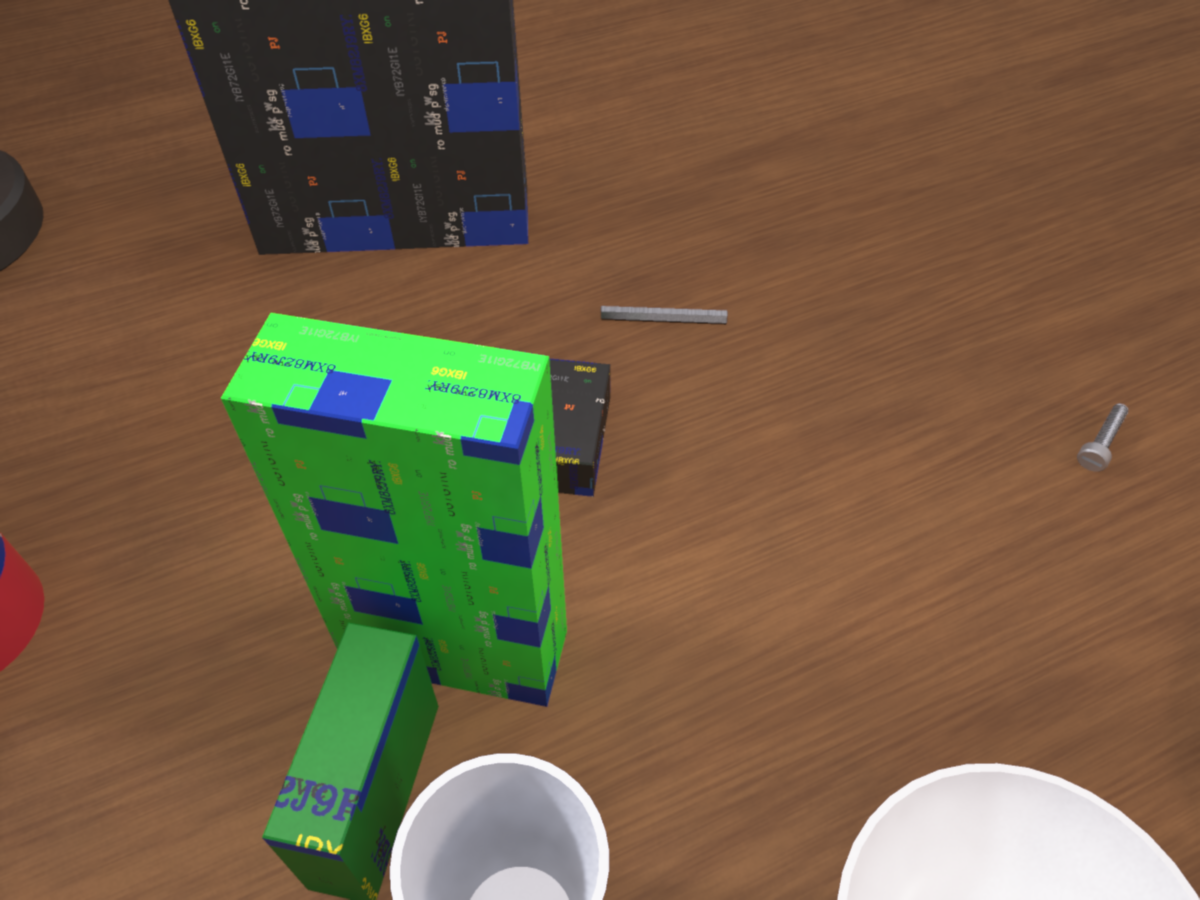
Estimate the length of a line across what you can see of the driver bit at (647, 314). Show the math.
Real size ≈ 7.4 cm
Opposite edges: (600, 313), (727, 317)
Size in pixels = √((727 − 600)² + (317 − 313)²) = 127 px
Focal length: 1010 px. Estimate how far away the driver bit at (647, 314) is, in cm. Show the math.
Distance from the camera = focal length × real size ÷ size in pixels = 1010 × 7.4 ÷ 127 = 58.9 cm
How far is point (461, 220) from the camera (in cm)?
62.1
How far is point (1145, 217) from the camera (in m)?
0.65
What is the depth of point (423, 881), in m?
0.34
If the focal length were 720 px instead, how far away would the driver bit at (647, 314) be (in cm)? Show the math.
Distance from the camera = focal length × real size ÷ size in pixels = 720 × 7.4 ÷ 127 = 42.0 cm
